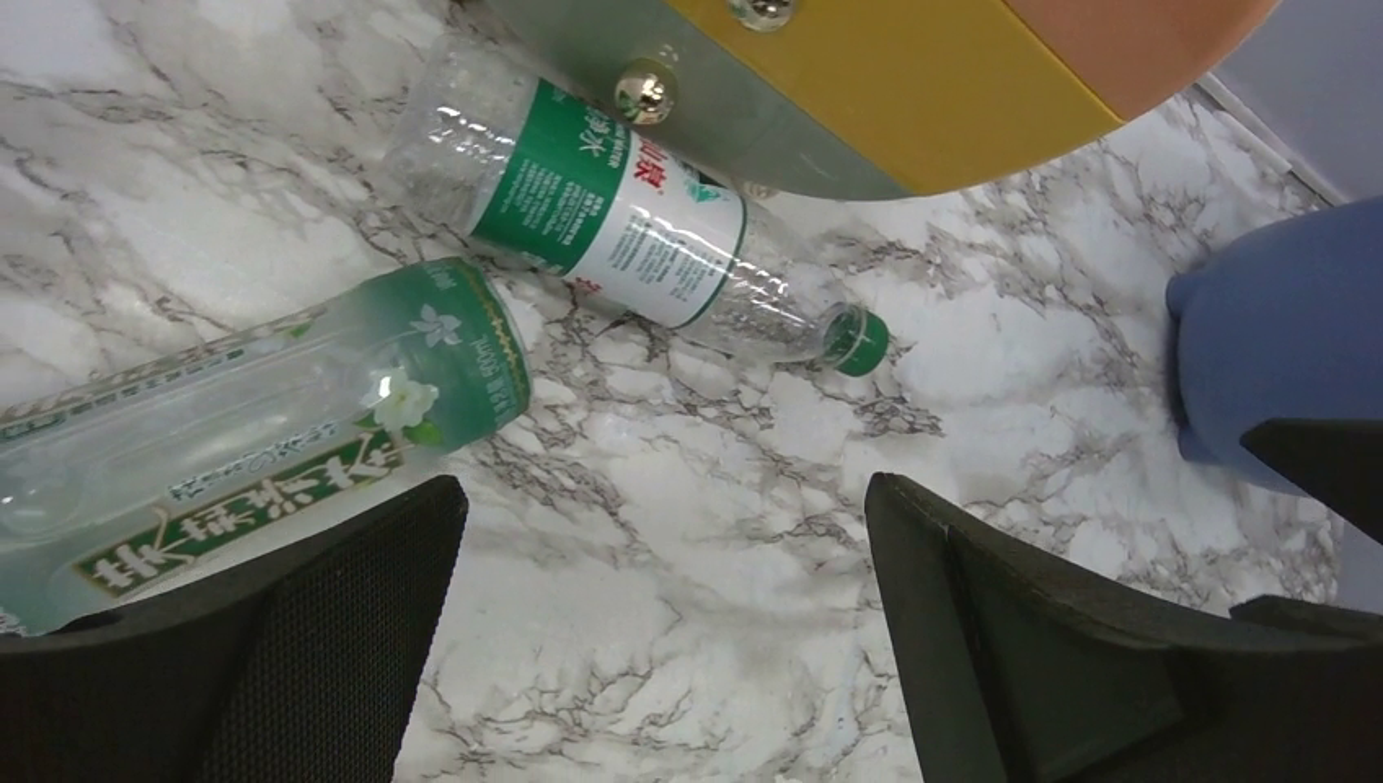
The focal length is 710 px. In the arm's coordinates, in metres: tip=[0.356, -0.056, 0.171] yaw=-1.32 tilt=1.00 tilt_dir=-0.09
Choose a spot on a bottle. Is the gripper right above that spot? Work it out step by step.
Bottle: pixel (516, 167)
Going straight down, the gripper lands at: (495, 458)
Gap right in the picture ≈ -0.008 m, after correcting for the viewing angle (in raw pixels, the point is right of the landing spot)
Gap up in the picture ≈ 0.099 m
Picture right, in the arm's axes = (cos(yaw), sin(yaw)) = (cos(-1.32), sin(-1.32)) = (0.248, -0.969)
Picture up, in the arm's axes = (-sin(yaw), cos(yaw)) = (0.969, 0.248)
Move = gap right × picture right + gap up × picture up = -0.008 × (0.248, -0.969) + 0.099 × (0.969, 0.248) = (0.094, 0.032) m
Target = tip + move = (0.356, -0.056) + (0.094, 0.032) = (0.450, -0.024) m
Length of the move = √(0.094² + 0.032²) = 0.099 m
Lined up (within 0.02 m)? 0.099 ≥ 0.02, so no
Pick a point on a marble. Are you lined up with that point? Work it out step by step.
Marble: pixel (659, 651)
Going straight down, the gripper lands at: (495, 458)
Gap right in the picture ≈ 0.076 m
Gap up in the picture ≈ -0.092 m
Picture right, in the arm's axes = (cos(yaw), sin(yaw)) = (cos(-1.32), sin(-1.32)) = (0.248, -0.969)
Picture up, in the arm's axes = (-sin(yaw), cos(yaw)) = (0.969, 0.248)
Move = gap right × picture right + gap up × picture up = 0.076 × (0.248, -0.969) + (-0.092) × (0.969, 0.248) = (-0.070, -0.096) m
Target = tip + move = (0.356, -0.056) + (-0.070, -0.096) = (0.286, -0.152) m
Length of the move = √((-0.070)² + (-0.096)²) = 0.119 m
Lined up (within 0.02 m)? 0.119 ≥ 0.02, so no
